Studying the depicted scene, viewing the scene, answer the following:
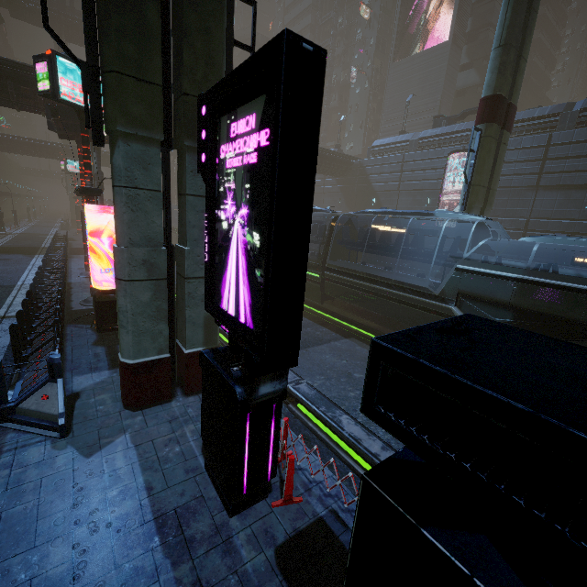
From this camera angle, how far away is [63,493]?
459cm

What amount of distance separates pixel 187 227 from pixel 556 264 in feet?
37.1

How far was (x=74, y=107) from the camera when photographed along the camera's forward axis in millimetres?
11031

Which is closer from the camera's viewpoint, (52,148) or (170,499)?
(170,499)

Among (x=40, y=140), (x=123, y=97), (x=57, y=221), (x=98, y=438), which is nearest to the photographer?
(x=123, y=97)

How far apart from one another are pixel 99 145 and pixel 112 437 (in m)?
5.52

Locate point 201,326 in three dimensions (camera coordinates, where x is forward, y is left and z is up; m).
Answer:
(6.97, 2.19, -0.77)

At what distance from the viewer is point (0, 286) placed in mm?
14664

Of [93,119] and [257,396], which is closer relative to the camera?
[257,396]

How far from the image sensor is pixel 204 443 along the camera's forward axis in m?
5.15

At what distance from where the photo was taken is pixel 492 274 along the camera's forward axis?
9281 mm

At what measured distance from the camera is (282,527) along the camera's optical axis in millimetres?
4363

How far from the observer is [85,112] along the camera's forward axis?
5102mm

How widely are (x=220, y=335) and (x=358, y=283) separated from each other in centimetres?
676

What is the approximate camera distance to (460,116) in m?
28.8

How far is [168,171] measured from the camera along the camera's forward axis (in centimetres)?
621

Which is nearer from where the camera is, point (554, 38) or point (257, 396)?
point (257, 396)

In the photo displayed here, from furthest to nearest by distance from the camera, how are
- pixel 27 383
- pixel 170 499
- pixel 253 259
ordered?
pixel 27 383 → pixel 170 499 → pixel 253 259

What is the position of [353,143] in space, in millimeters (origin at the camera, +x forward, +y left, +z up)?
(51375, -10516, 26249)

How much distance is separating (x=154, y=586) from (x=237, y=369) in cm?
271

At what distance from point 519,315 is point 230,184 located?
9391mm

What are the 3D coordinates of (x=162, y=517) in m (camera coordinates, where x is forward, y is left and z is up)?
(4.36, 1.94, -3.33)

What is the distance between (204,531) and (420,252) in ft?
35.3
